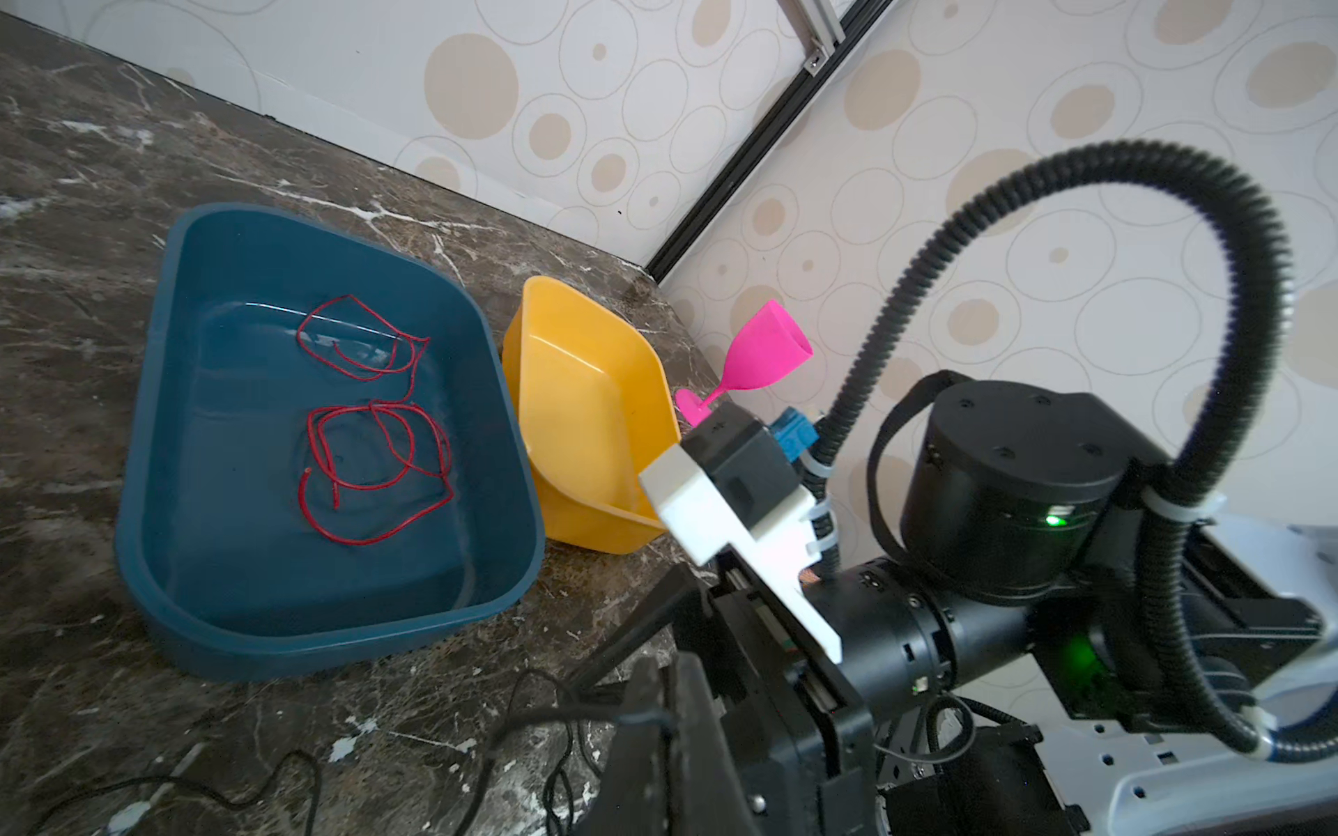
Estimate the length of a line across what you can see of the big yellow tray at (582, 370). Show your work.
Actual size ~ 25.2 cm
Edges: (560, 281), (631, 551)
Size in the image = sqrt((631 - 560)**2 + (551 - 281)**2) = 279 px
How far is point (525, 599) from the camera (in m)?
0.309
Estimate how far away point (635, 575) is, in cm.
39.0
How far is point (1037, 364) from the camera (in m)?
0.589
